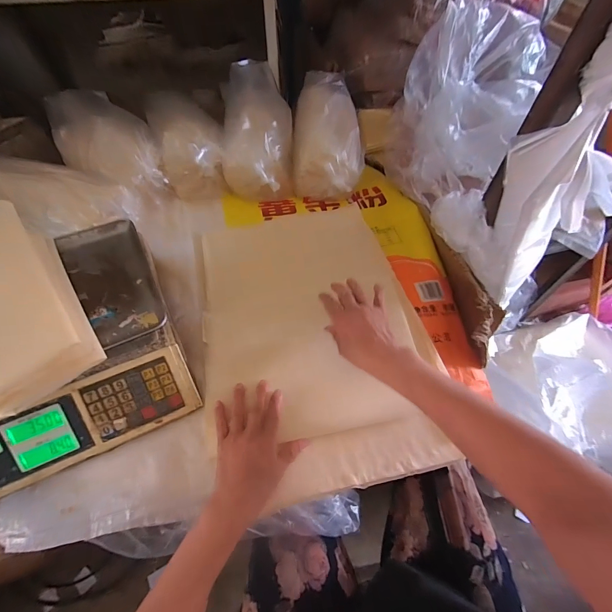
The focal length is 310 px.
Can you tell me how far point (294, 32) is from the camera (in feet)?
3.36

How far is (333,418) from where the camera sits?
437 mm

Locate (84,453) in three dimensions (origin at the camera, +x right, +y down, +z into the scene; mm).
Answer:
(-286, 190, 388)

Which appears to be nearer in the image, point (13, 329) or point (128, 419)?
point (13, 329)

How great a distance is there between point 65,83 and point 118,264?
3.590 feet

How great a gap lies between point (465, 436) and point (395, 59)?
0.91m

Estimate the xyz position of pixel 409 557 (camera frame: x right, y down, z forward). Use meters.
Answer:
(0.148, 0.366, 0.455)

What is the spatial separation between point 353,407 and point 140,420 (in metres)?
0.29

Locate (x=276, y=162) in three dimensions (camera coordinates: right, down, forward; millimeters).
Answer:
(-64, -299, 648)

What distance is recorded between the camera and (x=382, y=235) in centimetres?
64.9

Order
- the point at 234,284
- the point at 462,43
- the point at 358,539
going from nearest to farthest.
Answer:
the point at 234,284
the point at 462,43
the point at 358,539

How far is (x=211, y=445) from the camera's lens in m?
0.39

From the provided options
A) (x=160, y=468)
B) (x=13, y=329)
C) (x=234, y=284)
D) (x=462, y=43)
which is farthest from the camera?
(x=462, y=43)

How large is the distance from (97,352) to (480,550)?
555mm

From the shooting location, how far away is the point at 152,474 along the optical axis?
1.265 feet

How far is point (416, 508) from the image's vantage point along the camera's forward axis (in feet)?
1.56

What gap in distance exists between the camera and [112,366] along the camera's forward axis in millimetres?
399

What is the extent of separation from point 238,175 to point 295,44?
0.71 metres

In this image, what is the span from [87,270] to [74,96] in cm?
46.3

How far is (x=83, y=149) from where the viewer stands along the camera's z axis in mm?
615

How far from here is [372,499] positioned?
0.80m

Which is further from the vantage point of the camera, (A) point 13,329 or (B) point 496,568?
(B) point 496,568

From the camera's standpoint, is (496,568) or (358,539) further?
(358,539)
